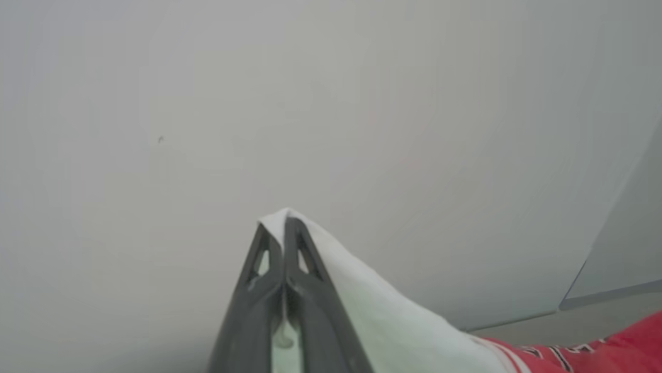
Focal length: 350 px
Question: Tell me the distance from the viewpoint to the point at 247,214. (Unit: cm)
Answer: 48.0cm.

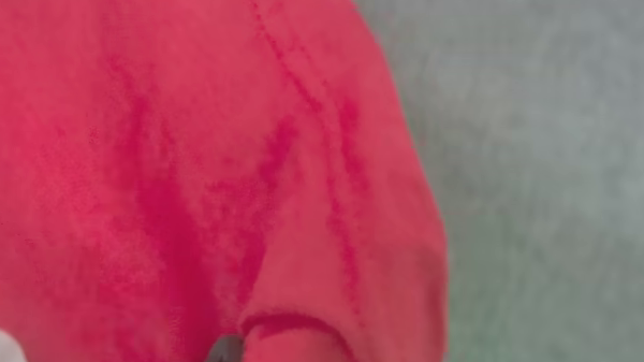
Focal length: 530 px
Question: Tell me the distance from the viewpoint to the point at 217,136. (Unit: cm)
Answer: 11.5cm.

